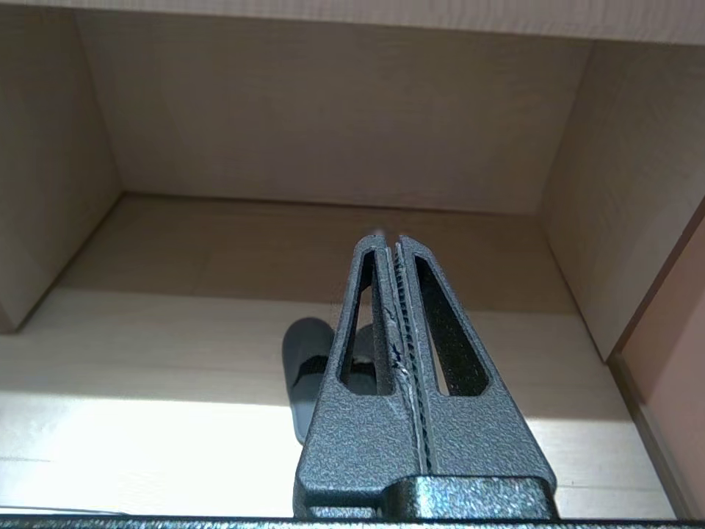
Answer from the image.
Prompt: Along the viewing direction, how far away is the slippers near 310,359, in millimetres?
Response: 839 mm

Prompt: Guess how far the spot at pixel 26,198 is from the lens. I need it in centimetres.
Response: 93.0 cm

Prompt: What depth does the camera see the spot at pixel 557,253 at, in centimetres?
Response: 115.7 cm

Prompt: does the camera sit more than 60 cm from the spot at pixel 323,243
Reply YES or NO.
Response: YES

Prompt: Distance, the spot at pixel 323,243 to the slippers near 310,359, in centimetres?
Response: 40.9 cm

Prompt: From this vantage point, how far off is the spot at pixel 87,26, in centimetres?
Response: 106.1 cm

